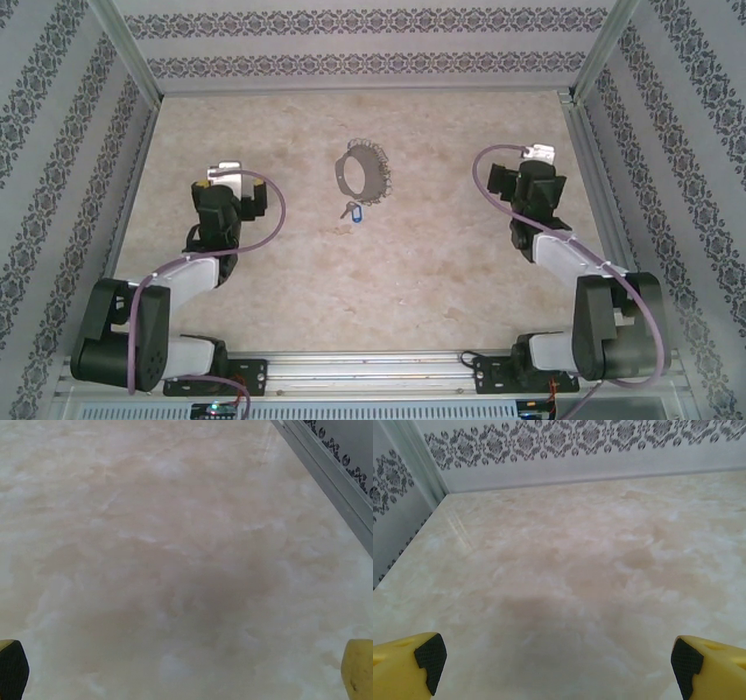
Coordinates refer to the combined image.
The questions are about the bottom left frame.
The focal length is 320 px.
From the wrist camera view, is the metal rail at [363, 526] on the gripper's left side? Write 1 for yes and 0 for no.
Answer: 0
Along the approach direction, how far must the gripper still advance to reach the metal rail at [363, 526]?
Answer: 21.2 centimeters
